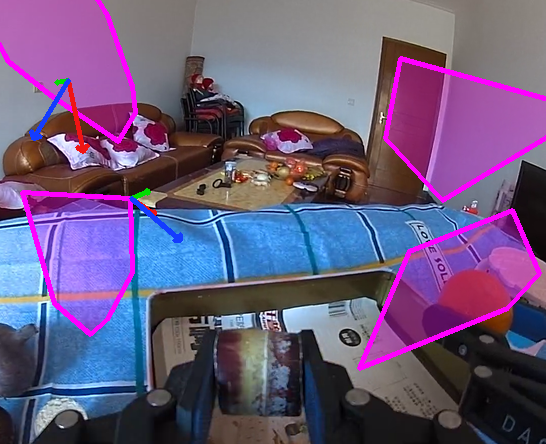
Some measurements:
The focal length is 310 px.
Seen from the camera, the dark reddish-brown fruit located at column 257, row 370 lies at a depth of 0.3 ft.
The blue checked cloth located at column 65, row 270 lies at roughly 0.7 ft from the camera.
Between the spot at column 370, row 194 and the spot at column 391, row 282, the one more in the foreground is the spot at column 391, row 282.
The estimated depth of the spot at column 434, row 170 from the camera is 12.5 ft.
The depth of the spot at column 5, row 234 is 0.7 ft.
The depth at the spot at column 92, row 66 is 7.5 ft.
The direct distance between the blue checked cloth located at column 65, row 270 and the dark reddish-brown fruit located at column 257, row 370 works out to 0.7 ft.
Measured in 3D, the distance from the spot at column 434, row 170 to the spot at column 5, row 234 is 14.5 ft.
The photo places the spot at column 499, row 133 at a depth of 7.2 ft.
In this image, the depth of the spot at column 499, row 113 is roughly 7.2 ft.
